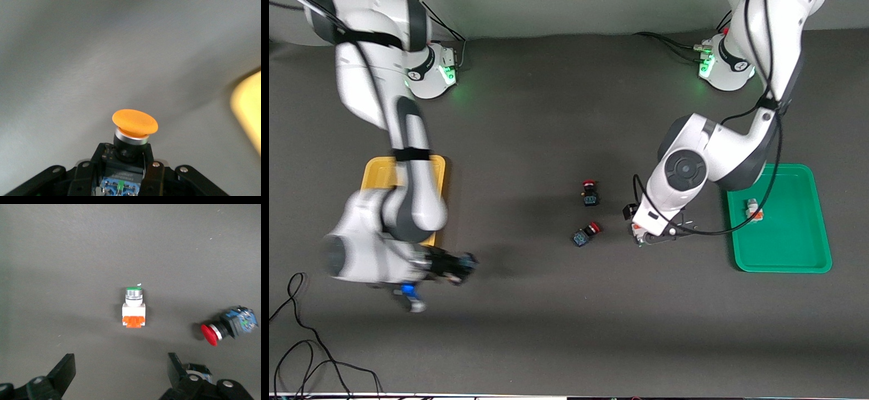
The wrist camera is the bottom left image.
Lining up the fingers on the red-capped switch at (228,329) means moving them 0.168 m to the right and 0.013 m up.
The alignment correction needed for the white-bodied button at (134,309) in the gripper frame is 0.015 m to the right and 0.046 m up.
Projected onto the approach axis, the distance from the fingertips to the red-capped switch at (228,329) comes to 0.094 m.
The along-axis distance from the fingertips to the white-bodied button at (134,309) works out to 0.093 m.
